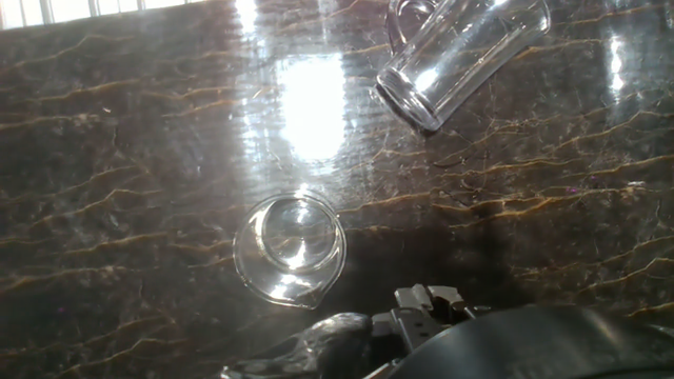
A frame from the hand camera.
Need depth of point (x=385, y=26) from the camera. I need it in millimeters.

457 millimeters

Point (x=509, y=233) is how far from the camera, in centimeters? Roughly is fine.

47 centimeters

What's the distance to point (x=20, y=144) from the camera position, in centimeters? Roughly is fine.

45 centimeters

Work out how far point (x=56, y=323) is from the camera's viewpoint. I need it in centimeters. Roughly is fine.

46 centimeters

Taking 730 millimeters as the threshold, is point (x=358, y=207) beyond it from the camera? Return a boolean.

False

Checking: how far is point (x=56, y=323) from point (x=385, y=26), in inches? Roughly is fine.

17 inches

